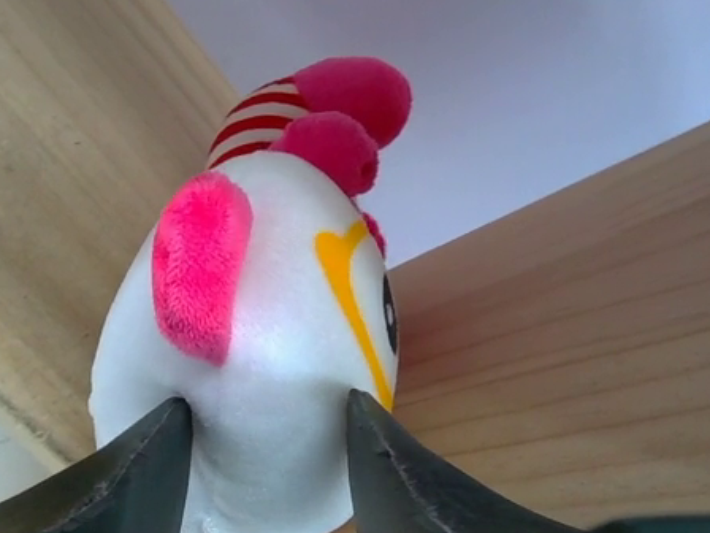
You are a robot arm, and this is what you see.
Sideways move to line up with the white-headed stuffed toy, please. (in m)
left 0.003 m
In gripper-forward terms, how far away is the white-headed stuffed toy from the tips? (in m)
0.008 m
